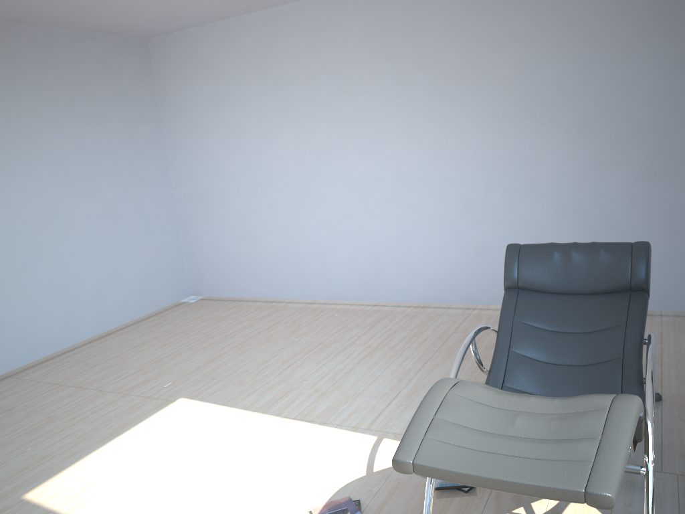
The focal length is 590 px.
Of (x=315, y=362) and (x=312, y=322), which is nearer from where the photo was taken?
(x=315, y=362)

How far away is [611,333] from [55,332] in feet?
15.4

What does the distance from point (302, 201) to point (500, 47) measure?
235cm

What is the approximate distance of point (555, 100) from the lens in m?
4.70

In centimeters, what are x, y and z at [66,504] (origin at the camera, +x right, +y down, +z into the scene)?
(-140, 125, 301)

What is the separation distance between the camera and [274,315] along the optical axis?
5937 mm

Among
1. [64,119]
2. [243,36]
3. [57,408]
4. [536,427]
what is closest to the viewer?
[536,427]

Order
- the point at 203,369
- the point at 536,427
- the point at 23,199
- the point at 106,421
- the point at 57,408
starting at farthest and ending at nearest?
the point at 23,199 > the point at 203,369 > the point at 57,408 > the point at 106,421 > the point at 536,427

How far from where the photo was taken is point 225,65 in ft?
19.9

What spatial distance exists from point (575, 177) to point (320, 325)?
2519mm

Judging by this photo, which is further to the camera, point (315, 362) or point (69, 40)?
point (69, 40)

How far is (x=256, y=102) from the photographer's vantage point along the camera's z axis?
5.98m

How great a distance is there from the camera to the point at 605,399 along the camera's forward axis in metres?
1.98

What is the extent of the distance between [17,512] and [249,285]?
12.3 ft

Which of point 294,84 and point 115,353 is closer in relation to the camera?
point 115,353

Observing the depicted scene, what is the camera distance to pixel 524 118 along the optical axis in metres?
4.83

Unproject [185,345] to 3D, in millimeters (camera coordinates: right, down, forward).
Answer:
(-1407, 795, 5319)

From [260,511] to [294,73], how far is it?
417 cm

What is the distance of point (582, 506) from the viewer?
2.54m

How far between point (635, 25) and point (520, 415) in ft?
11.8

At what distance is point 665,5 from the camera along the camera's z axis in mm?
4220

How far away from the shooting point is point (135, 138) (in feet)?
20.6

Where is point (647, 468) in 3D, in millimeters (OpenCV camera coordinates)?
(1043, 725, 2031)
